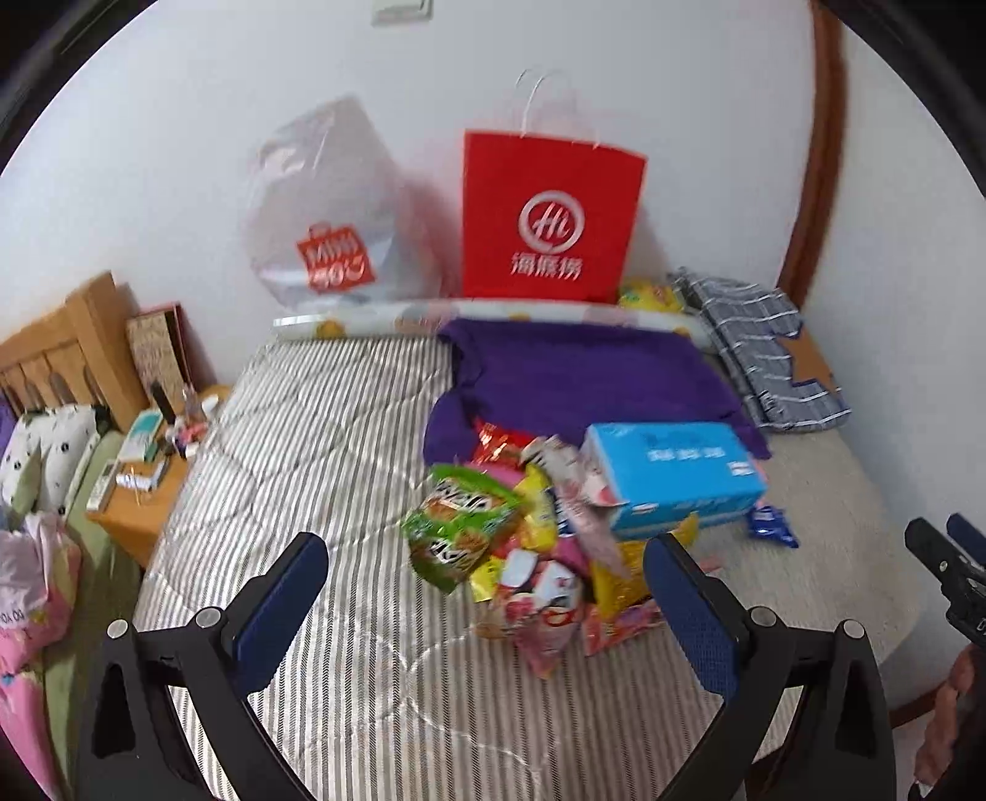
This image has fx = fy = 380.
Q1. To retreat from the white bag seen at (333, 229), should a gripper at the image's centre head left or right in the picture?
A1. right

Q2. If the robot shifts sideways to the camera's left, does it go away from or toward the white bag seen at (333, 229)?
A2. toward

